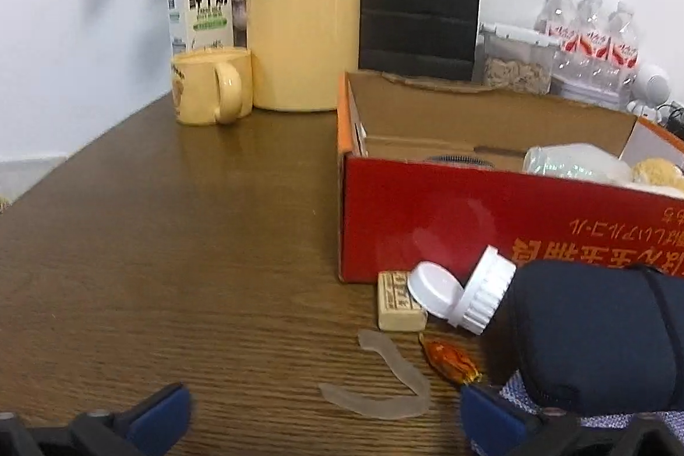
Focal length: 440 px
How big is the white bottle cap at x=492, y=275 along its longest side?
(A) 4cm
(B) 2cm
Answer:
(A) 4cm
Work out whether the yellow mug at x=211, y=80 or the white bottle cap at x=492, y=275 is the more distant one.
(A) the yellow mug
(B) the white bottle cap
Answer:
(A) the yellow mug
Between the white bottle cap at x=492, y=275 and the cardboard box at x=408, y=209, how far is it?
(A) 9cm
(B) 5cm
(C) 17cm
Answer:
(B) 5cm
